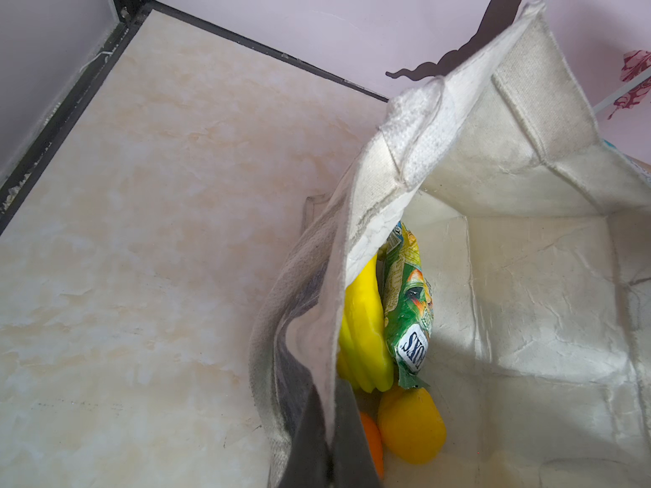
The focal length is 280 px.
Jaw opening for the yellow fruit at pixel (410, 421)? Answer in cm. 5.9 cm
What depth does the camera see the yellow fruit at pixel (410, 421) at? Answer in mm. 260 mm
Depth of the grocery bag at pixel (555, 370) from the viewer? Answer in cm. 27.0 cm
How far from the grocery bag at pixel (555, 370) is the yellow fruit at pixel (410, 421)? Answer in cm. 14.8 cm
